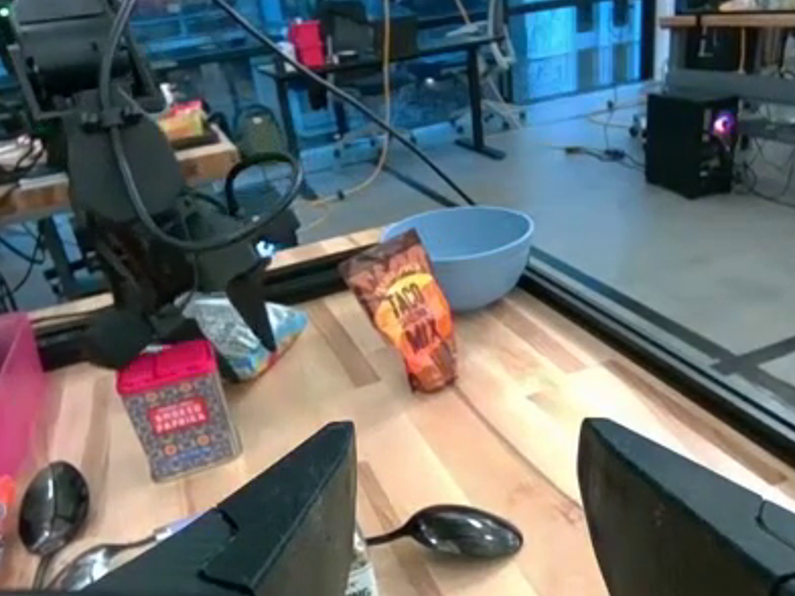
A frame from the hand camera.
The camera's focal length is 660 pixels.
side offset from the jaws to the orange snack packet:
35 mm to the left
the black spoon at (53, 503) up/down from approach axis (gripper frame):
192 mm down
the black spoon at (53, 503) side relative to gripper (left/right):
left
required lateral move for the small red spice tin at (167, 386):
left
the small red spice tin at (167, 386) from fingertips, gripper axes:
179 mm to the left / 127 mm down / 307 mm forward
